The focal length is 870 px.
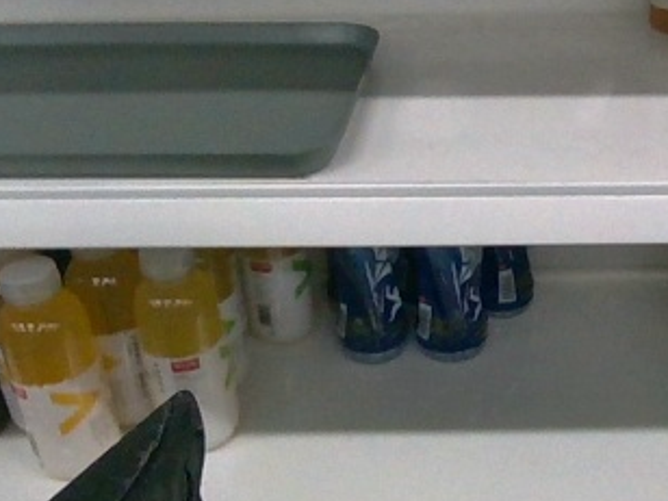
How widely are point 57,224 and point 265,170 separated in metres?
0.122

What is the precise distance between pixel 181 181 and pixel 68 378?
0.797 ft

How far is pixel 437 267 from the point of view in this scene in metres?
0.777

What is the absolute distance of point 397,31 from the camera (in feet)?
2.455

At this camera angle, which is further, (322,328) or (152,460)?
(322,328)

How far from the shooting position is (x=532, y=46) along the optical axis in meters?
0.697

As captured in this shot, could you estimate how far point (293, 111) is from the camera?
23.62 inches

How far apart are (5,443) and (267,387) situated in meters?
0.221

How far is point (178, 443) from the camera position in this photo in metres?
0.094

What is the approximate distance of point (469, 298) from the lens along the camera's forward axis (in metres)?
0.797

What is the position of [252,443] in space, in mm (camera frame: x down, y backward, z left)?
(162, -760, 66)

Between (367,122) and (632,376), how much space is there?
38.0cm

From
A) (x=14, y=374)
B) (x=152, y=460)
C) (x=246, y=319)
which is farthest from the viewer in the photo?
(x=246, y=319)

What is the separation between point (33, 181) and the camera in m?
0.542

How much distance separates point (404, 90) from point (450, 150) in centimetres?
11.1

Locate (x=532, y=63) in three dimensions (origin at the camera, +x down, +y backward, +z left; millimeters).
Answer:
(-147, -661, -155)

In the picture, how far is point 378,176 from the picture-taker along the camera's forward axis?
51.1cm

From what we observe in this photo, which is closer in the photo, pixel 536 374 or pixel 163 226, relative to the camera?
pixel 163 226

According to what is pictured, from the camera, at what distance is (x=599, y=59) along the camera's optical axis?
0.657 m

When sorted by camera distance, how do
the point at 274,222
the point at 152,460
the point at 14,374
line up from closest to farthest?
the point at 152,460, the point at 274,222, the point at 14,374

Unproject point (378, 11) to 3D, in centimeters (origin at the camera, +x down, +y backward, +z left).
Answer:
(-22.0, -79.1, -4.2)

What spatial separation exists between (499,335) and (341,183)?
15.58 inches

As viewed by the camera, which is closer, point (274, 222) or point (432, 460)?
point (274, 222)
